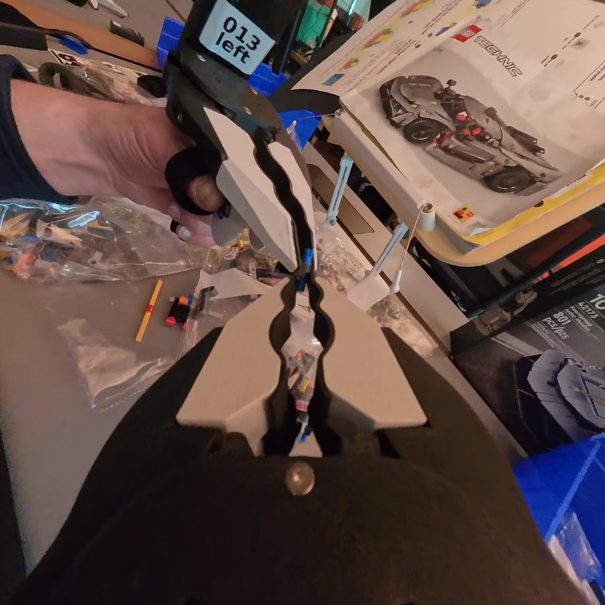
Camera distance of the instruction booklet at pixel 475,108?
=> Approximately 291 millimetres
Distance of the spot at pixel 512,318 from camera < 600 millimetres? Reply YES or NO.
=> YES
Give me the depth of the desk at pixel 38,365.
=> Approximately 189 millimetres
Which is the closer of the two, the spot at pixel 194,62 or the spot at pixel 576,90?
=> The spot at pixel 194,62
What depth would a depth sensor at the camera report for the spot at pixel 200,330?
=> Approximately 264 millimetres
In three-dimensional space, how far apart are the instruction booklet at pixel 475,108 and the desk at pixel 38,365?
=> Approximately 488 millimetres
